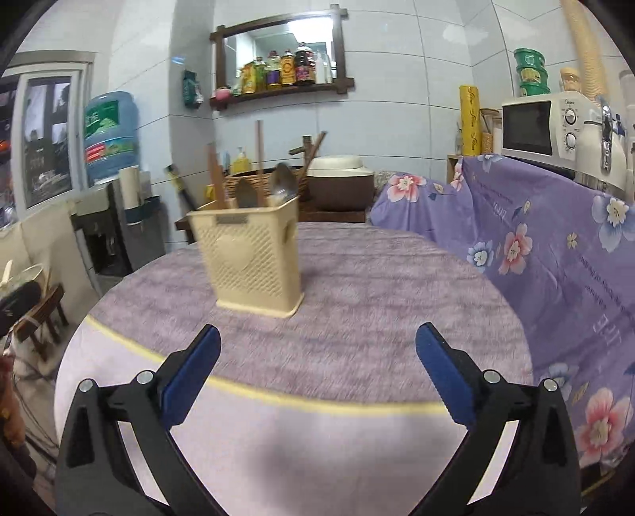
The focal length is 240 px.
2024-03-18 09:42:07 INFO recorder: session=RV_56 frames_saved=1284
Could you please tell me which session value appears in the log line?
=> The session value in the log line is RV_56.
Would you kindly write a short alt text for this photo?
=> A robot gripper's two dark fingers reach toward a round table holding a cream basket of utensils in a tiled kitchen.
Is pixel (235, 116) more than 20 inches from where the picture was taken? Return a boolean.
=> true
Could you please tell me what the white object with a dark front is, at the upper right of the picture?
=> It is a microwave oven.
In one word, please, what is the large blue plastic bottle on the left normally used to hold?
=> Water
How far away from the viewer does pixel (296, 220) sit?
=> approx. 12.5 inches
